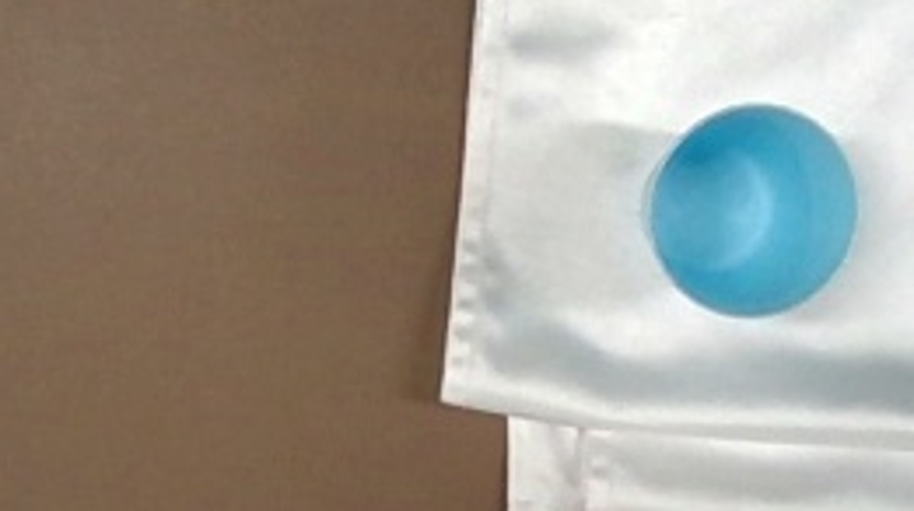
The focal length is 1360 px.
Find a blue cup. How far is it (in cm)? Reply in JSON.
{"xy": [754, 204], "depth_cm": 49.4}
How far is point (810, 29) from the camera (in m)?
0.556
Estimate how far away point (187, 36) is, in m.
0.562
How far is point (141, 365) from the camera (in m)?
0.580
